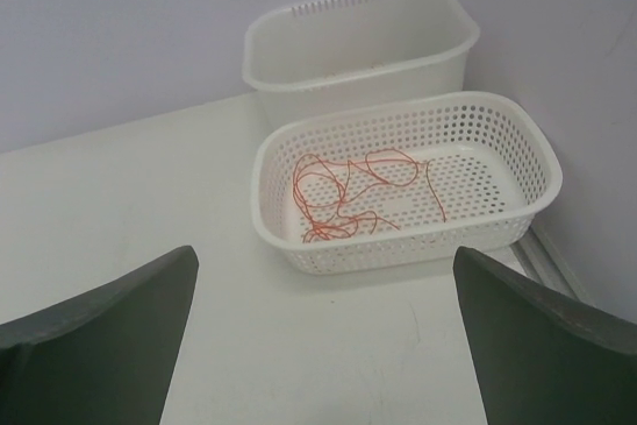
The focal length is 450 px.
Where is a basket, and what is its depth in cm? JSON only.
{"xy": [494, 170], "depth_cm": 63.0}
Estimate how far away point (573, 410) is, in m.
0.08
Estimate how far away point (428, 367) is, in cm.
45.7
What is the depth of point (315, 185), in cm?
67.1
